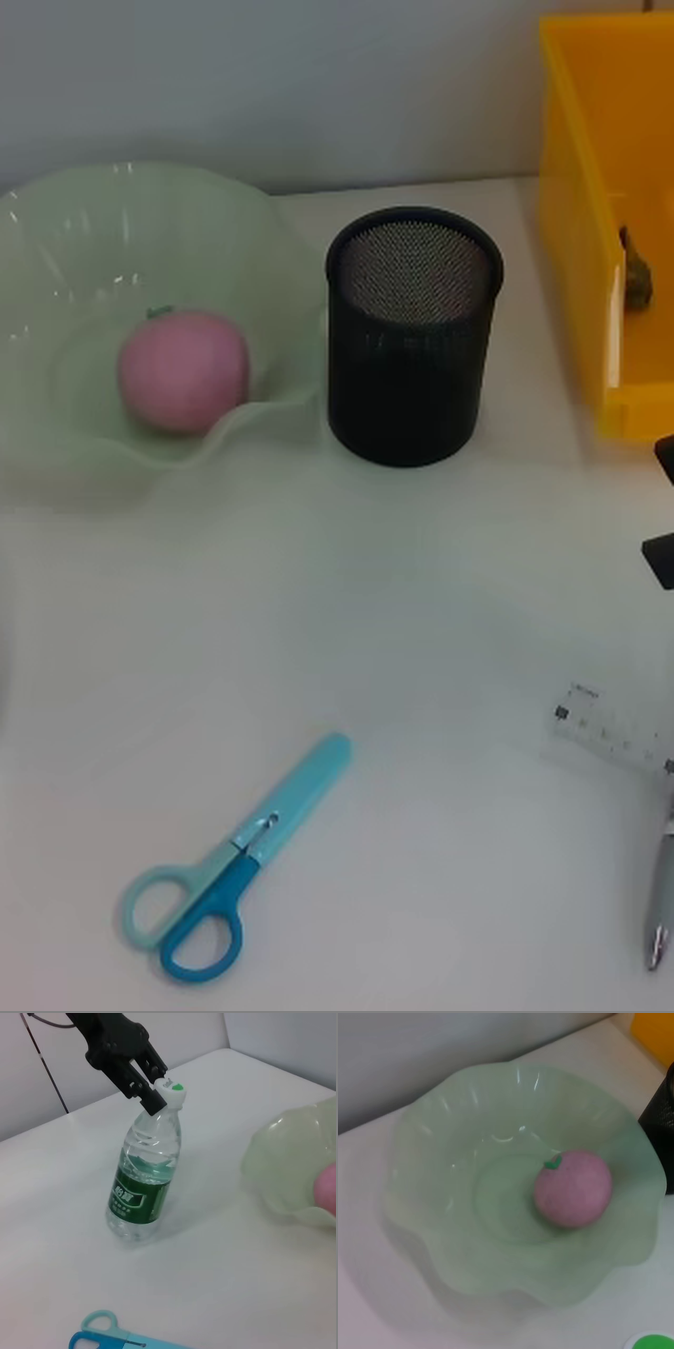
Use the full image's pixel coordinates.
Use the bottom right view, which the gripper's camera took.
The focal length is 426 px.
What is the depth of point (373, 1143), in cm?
37.8
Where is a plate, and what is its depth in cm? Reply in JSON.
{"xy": [437, 1154], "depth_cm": 35.8}
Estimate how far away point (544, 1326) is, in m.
0.331
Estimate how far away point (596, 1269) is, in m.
0.312
